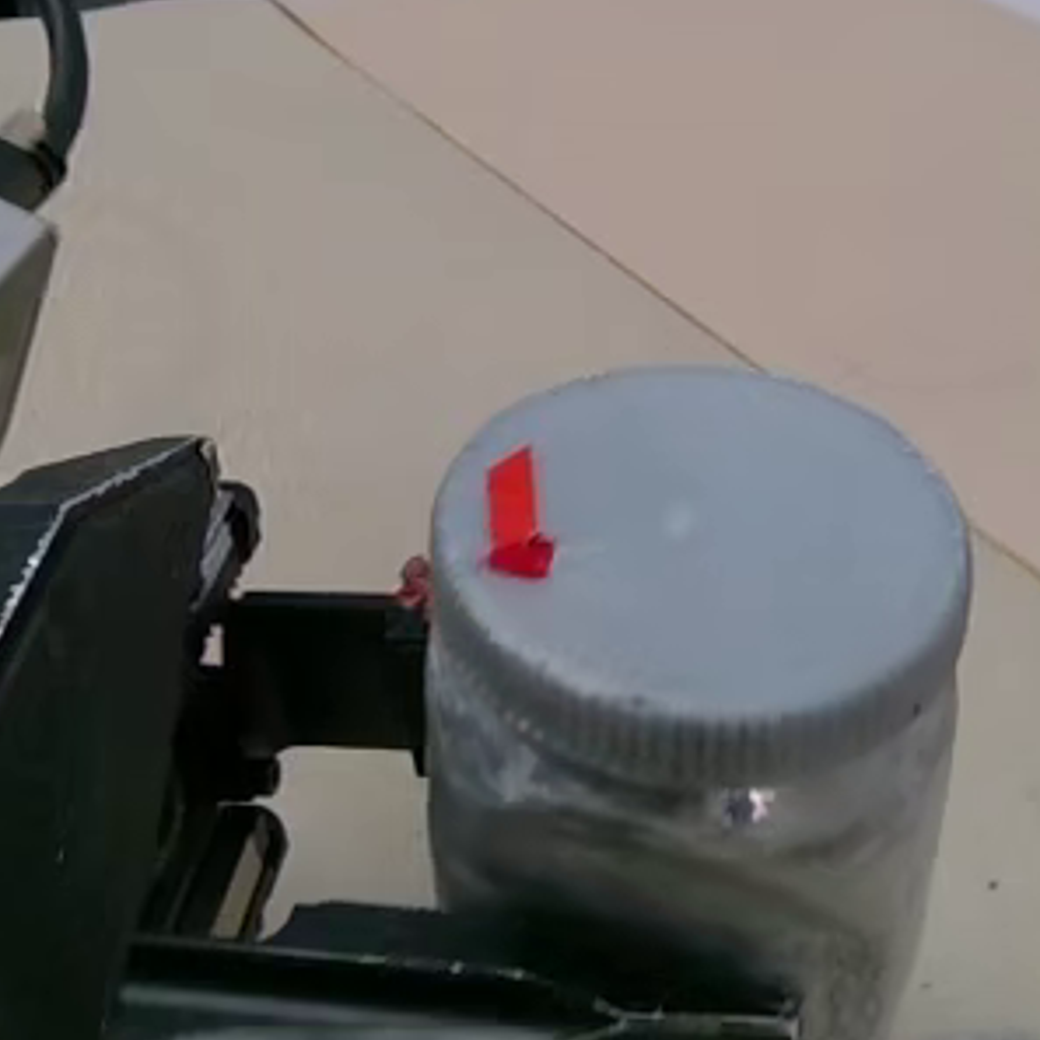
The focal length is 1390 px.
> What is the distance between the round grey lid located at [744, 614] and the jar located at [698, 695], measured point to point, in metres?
0.009 m.
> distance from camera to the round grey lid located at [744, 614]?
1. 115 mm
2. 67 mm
1.
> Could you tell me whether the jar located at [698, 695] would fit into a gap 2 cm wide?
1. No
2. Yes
1.
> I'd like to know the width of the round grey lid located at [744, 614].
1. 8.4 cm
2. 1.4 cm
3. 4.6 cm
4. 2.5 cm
3.
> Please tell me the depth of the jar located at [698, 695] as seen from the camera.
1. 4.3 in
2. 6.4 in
1.
